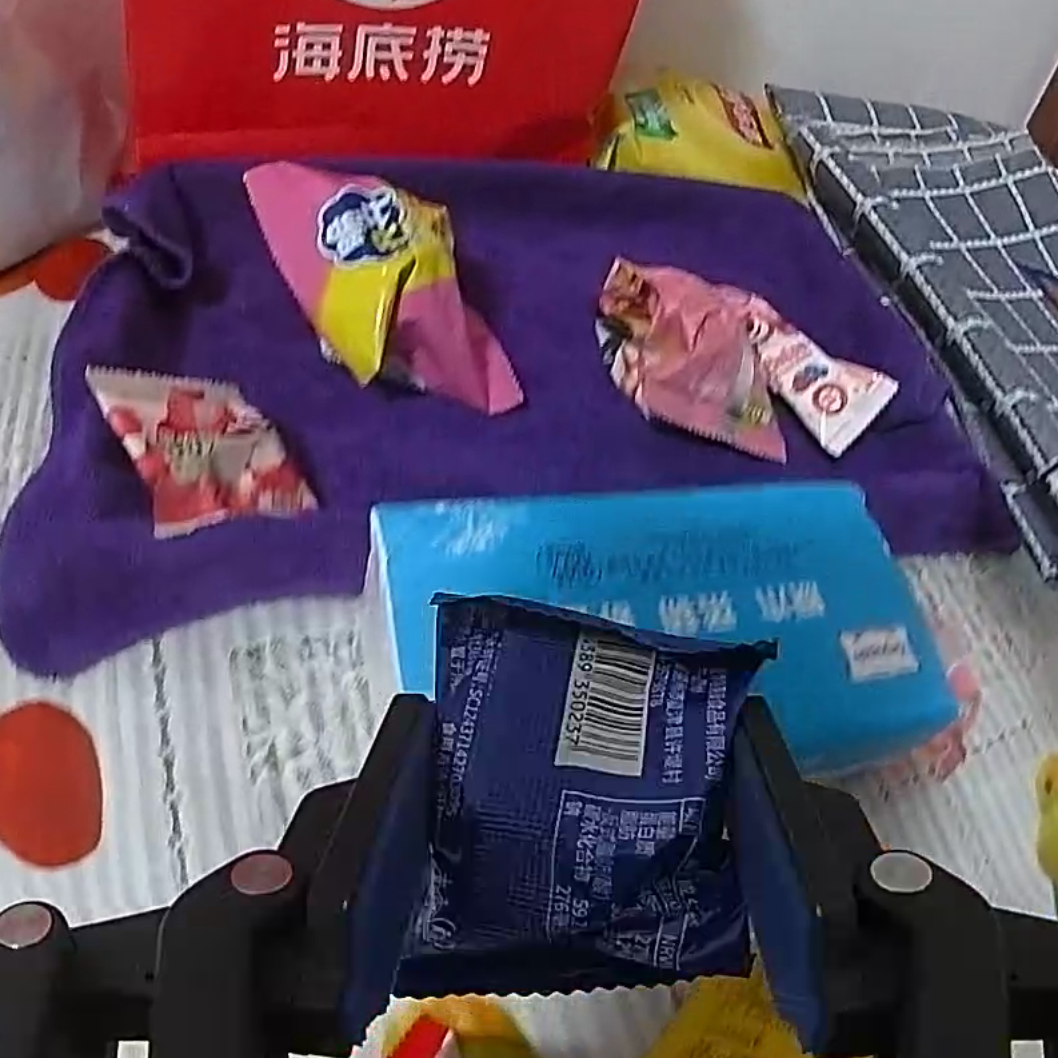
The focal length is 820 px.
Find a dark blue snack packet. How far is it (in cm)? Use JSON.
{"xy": [581, 862], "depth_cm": 9.9}
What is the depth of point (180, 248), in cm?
29.3
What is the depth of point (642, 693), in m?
0.116
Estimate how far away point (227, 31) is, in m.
0.282
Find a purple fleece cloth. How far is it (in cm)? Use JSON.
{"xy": [195, 302], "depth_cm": 30.9}
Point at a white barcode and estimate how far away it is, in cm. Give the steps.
Position in the image: (610, 675)
Edges: (566, 698), (648, 711)
Apparent size = √((648 − 566)² + (711 − 698)²) = 83 px
Physical size ≈ 1.2 cm
Distance from the camera = focal length × physical size / apparent size = 820 × 1.2 / 83 = 11.9 cm
